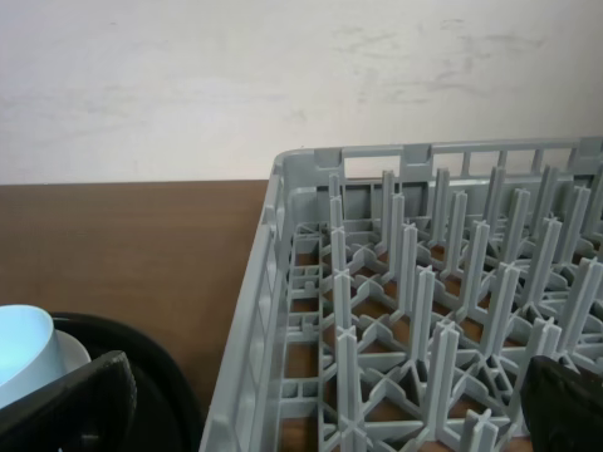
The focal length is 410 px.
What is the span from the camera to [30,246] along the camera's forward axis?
518mm

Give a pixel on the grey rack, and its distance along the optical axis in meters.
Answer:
(431,289), 0.275 meters

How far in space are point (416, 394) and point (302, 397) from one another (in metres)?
0.077

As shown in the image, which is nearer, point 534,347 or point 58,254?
point 534,347

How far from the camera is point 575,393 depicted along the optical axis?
0.238ft

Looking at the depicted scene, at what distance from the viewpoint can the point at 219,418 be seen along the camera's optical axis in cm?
16.8

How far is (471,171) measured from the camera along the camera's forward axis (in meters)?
0.480

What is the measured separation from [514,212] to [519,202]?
1.0 centimetres

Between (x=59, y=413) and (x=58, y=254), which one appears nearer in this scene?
(x=59, y=413)

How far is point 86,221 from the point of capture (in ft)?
1.855

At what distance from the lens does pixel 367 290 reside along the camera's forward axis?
1.233ft

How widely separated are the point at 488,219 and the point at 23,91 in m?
0.672

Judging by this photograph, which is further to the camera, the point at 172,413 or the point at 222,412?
the point at 172,413

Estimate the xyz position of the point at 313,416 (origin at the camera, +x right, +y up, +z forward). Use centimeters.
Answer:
(0.8, -12.6, 26.9)

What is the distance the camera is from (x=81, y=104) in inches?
24.59

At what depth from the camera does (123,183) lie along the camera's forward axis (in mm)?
672

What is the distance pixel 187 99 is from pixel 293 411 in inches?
18.93

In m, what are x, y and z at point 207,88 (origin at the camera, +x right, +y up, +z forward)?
(-0.133, 0.198, 0.593)
